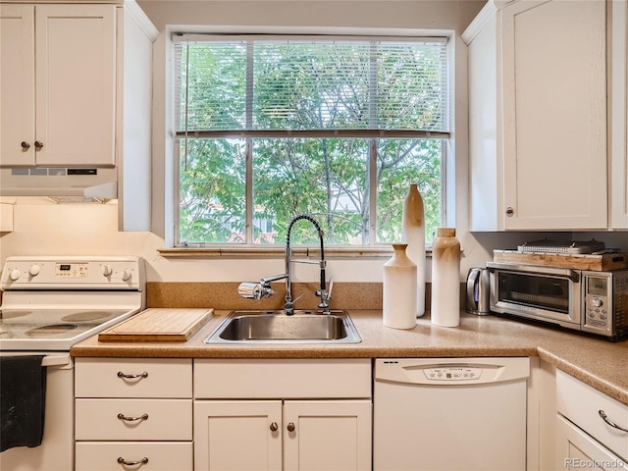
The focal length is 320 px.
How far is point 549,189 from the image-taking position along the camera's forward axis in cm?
140

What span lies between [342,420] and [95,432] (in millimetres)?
935

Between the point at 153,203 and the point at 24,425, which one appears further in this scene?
the point at 153,203

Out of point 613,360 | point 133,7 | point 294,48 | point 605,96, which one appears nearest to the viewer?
point 613,360

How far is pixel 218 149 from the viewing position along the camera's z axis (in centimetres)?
193

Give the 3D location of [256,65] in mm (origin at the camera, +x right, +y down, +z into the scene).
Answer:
(-344, -1021, 1916)

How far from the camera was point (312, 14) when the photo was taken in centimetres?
183

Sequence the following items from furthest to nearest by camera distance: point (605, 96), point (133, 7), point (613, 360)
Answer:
1. point (133, 7)
2. point (605, 96)
3. point (613, 360)

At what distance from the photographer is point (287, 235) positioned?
1685 mm

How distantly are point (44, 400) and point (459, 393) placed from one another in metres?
1.55

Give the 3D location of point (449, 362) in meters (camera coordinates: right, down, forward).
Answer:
(0.52, 0.49, 1.22)

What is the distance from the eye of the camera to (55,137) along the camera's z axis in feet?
4.83

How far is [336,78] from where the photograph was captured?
191cm

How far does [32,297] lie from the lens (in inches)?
65.6

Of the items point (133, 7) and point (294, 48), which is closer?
point (133, 7)

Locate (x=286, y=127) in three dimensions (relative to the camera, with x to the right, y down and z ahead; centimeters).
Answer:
(-17, -65, 192)

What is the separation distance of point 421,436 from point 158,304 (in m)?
1.45

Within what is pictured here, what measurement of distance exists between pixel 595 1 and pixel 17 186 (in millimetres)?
2622

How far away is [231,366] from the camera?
4.00 feet

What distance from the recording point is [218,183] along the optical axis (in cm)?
193

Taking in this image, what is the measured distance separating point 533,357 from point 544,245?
1.78 ft

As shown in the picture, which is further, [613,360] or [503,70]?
[503,70]

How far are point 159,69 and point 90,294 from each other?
1.30 m
